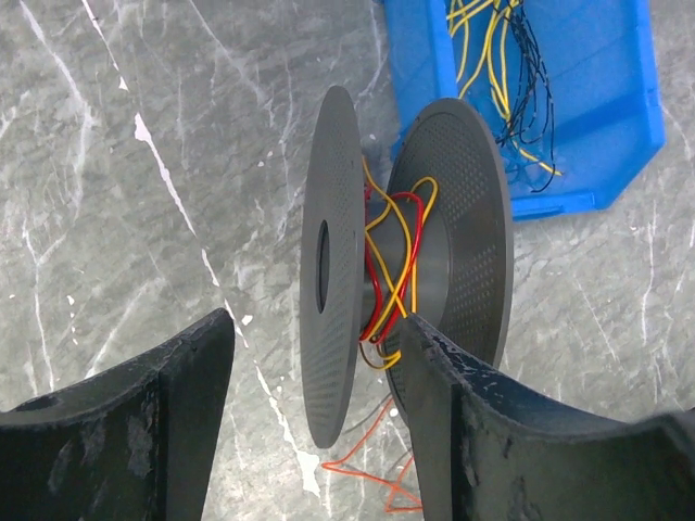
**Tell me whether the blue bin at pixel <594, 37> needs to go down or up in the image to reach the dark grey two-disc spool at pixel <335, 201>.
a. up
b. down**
b. down

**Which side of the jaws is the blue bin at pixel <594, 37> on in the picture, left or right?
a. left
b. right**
b. right

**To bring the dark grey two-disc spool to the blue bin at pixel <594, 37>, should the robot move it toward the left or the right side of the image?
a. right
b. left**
a. right

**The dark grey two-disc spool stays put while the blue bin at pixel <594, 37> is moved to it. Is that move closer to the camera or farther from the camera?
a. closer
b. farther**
a. closer

